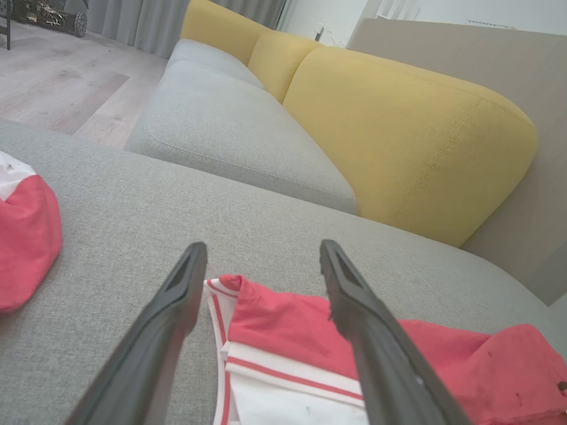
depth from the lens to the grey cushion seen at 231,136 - 25.6 inches
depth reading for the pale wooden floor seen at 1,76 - 47.8 inches
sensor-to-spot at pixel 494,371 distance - 10.5 inches
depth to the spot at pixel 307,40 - 66.9 inches
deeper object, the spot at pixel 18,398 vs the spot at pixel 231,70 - the spot at pixel 231,70
